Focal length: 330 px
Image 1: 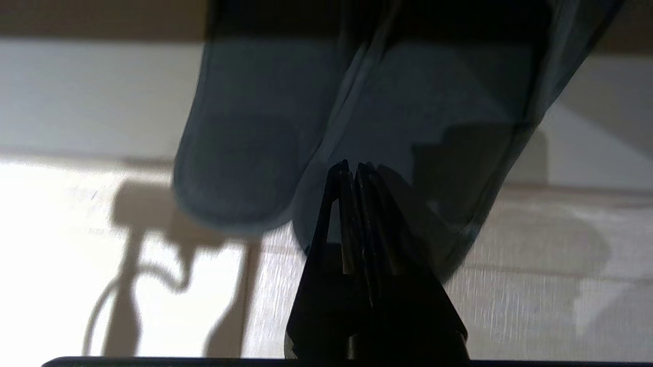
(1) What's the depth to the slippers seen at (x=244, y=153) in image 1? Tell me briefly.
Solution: Around 15.7 centimetres.
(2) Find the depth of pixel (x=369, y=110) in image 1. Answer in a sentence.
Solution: The camera is 15.6 centimetres from pixel (x=369, y=110) in image 1.
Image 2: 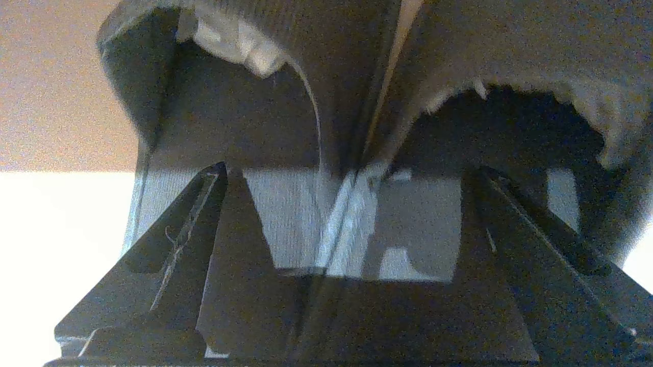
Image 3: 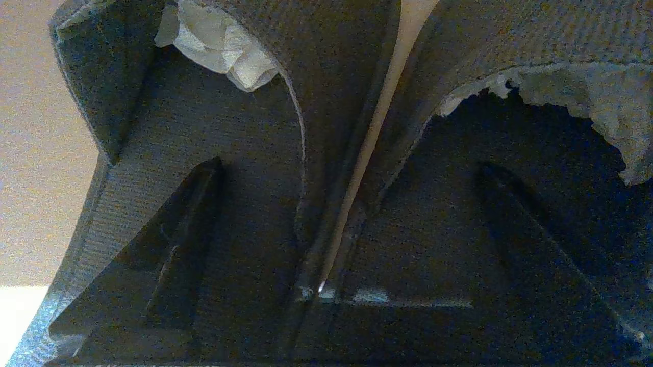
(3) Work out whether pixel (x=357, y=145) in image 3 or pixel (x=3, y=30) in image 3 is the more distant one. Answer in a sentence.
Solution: It would be pixel (x=3, y=30) in image 3.
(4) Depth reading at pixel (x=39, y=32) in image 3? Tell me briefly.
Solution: Looks like 13.8 centimetres.
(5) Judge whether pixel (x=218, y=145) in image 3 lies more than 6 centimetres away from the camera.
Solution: yes
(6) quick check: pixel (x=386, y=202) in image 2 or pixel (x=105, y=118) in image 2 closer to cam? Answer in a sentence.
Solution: That would be pixel (x=386, y=202) in image 2.
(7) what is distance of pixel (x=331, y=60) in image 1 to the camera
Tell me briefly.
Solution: Close to 15.6 centimetres.
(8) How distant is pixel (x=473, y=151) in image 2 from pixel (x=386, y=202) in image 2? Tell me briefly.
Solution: Roughly 3.0 centimetres.
